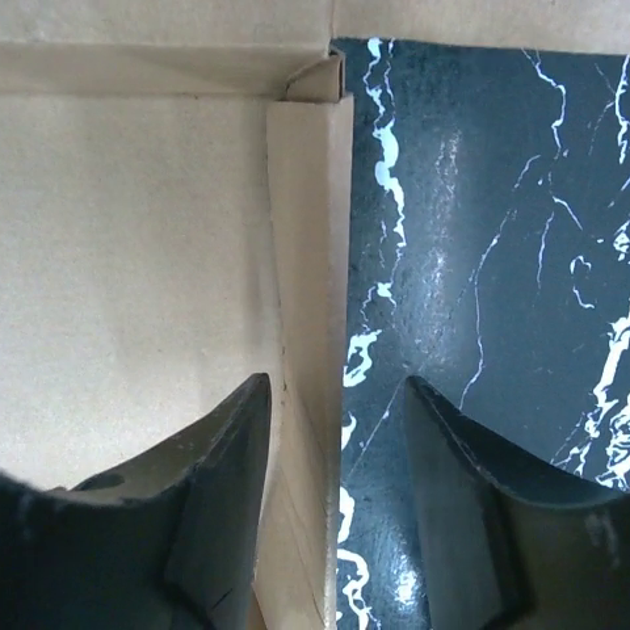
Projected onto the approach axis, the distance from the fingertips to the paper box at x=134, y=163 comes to 3.9 cm.
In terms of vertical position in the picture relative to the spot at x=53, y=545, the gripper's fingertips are further up.
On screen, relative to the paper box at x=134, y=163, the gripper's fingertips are lower.
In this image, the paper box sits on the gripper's left.
